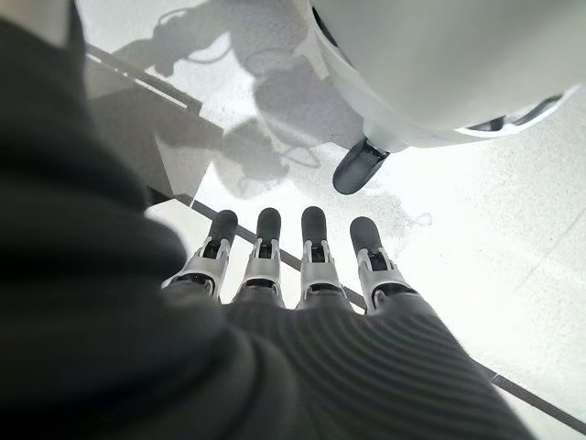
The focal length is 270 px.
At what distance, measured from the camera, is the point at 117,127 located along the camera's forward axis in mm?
670

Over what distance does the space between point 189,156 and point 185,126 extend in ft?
0.22

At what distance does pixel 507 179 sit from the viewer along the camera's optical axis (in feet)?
1.63

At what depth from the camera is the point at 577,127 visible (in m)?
0.45

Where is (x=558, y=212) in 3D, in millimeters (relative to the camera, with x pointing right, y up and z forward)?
(524, 17, 488)

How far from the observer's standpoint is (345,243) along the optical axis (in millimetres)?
594

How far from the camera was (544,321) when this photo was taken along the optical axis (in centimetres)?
53.2

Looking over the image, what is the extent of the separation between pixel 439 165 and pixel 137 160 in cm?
66.8

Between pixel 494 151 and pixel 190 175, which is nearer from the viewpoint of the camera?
pixel 494 151

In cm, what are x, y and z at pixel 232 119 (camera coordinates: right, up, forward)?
(-8.2, 22.1, 59.0)

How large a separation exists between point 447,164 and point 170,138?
58.4 centimetres

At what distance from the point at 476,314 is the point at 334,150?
44.6cm

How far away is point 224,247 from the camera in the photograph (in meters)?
0.12

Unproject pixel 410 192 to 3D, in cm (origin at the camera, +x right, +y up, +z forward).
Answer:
(27.7, 5.9, 54.0)

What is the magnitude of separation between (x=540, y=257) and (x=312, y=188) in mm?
448

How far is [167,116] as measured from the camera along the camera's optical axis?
2.057ft

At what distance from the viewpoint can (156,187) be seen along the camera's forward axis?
68.0 centimetres

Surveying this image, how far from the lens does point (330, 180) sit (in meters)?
0.57

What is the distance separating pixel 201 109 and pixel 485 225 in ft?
2.04
